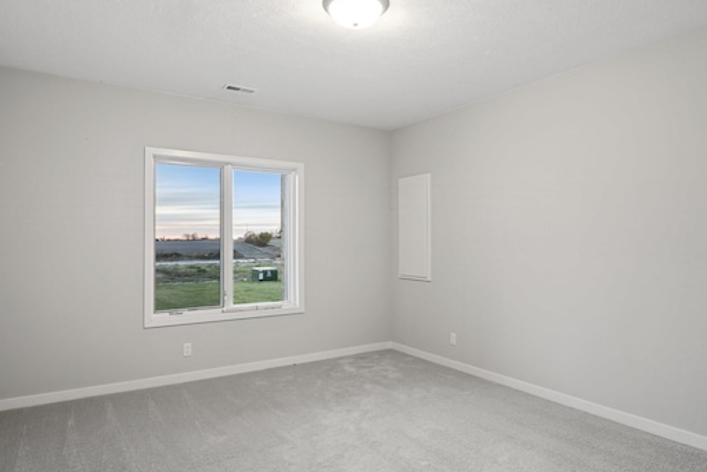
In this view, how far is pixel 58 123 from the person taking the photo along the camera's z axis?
149 inches

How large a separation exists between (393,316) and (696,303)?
3204 mm

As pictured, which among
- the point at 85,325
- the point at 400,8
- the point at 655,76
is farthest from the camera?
the point at 85,325

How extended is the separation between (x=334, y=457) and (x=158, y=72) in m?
3.13

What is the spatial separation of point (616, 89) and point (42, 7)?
3.80m

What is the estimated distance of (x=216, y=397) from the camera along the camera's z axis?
12.8 feet

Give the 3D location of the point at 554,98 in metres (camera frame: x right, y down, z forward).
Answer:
(1.64, -1.13, 3.89)

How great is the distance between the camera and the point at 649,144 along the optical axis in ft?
10.7

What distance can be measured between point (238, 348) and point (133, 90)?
102 inches

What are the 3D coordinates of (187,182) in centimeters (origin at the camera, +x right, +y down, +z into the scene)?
(-162, -53, 456)

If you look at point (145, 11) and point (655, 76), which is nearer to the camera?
point (145, 11)

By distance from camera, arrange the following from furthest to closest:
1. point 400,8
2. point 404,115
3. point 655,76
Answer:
point 404,115, point 655,76, point 400,8

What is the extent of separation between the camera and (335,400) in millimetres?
3885

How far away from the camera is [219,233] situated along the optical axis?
473 centimetres

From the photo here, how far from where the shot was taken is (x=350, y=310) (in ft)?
17.9

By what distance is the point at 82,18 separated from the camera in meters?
2.81

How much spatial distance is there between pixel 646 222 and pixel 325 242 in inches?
120

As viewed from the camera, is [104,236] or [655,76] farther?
[104,236]

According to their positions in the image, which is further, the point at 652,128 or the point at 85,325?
the point at 85,325

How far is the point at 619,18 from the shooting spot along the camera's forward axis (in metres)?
2.86

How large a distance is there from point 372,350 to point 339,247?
1277 mm

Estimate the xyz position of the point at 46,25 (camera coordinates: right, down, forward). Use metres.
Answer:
(-1.93, -1.32, 2.90)

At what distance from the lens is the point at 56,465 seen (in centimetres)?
274
